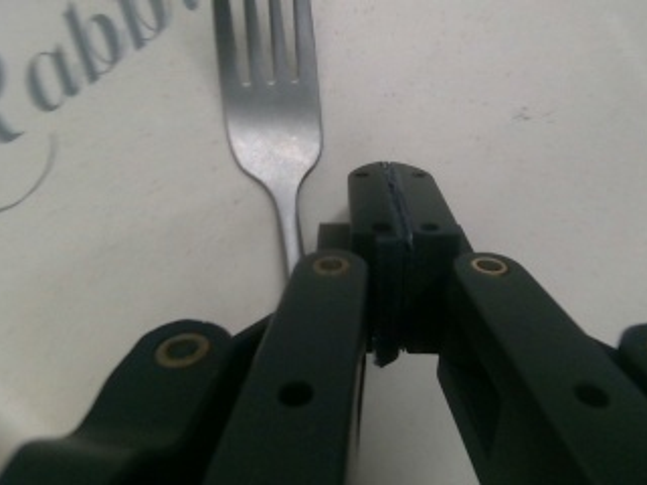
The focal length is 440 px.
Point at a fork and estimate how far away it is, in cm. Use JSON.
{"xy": [271, 112], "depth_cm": 11.0}
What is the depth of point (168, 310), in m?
0.104
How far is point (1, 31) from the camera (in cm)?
9.8
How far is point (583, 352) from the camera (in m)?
0.060
